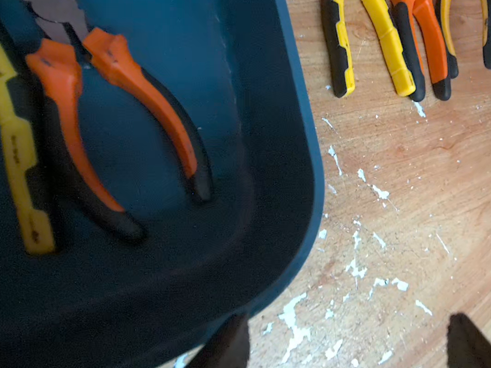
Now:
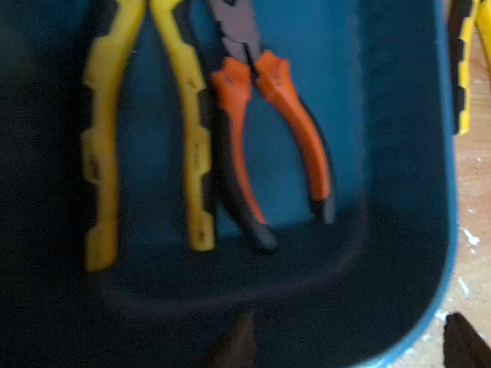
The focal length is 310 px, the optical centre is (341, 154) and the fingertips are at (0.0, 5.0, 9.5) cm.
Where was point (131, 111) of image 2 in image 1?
out of view
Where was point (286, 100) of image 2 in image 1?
[128, 78]
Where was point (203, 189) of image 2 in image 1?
[30, 185]
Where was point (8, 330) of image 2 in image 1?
out of view
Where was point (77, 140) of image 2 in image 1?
out of view
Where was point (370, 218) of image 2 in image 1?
[255, 189]
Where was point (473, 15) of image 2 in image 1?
out of view
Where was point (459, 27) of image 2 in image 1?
out of view
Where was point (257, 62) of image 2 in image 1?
[84, 42]
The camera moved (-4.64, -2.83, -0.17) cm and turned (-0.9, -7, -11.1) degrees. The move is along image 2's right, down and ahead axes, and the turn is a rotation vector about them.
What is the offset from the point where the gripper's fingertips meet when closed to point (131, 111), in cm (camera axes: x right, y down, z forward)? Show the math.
In image 1: out of view, so can't triangulate
Estimated depth: about 14.5 cm
Right of the camera = (x - centre x) * depth / focal length = (131 - 341) * 14.5 / 310 = -9.8 cm
Down from the camera = (y - centre y) * depth / focal length = (111 - 154) * 14.5 / 310 = -2.0 cm
Offset = (right, down, depth) - fingertips = (-9.8, -2.0, 14.5) - (0.0, 5.0, 9.5) = (-9.8, -7.0, 5.0) cm
If I closed now, would that point be between the fingertips? no
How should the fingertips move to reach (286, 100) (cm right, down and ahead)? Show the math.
In image 1: (128, 78)
Lens distortion: small
With the camera's turn undone = (128, 78) rotated by (0.9, 7, 11.1) degrees = (196, 45)
Parallax in x = 196 - 286 = -90 px
Pixels from centre = 196 - 341 = -145 px
Depth = (focal length * move right - pixels from centre * move ahead) / parallax = (310 * (-4.64) - (-145) * (-0.17)) / (-90) = (-1438.4 - 24.65) / (-90) = -1463.05 / (-90) = 16.3 cm
Right of the camera: about -2.9 cm
Down from the camera: about -2.6 cm
Offset = (right, down, depth) - fingertips = (-2.9, -2.6, 16.3) - (0.0, 5.0, 9.5) = (-2.9, -7.6, 6.8) cm
If I closed now, would that point be between the fingertips? no
